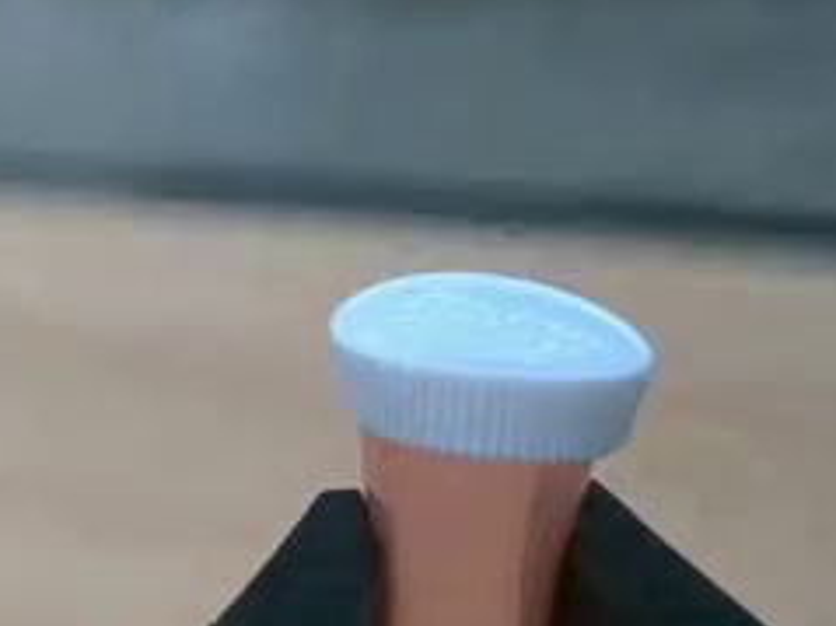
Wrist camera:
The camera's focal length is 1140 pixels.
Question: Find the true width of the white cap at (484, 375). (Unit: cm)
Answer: 2.6 cm

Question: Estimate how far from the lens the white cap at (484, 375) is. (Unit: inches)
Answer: 3.5 in

